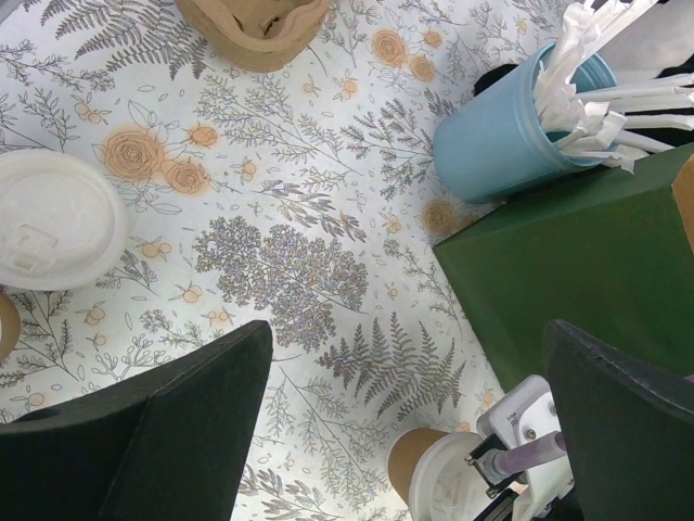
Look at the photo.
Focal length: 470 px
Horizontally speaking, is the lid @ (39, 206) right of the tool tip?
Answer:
no
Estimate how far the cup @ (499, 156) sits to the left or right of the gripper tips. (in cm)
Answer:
7.4 cm right
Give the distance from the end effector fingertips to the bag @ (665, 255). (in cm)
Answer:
18.3 cm
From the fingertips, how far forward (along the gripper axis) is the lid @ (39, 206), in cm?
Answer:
14.6 cm
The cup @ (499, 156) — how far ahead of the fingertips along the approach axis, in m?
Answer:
0.254 m
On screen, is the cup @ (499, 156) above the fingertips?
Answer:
yes
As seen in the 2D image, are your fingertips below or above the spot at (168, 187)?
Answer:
below
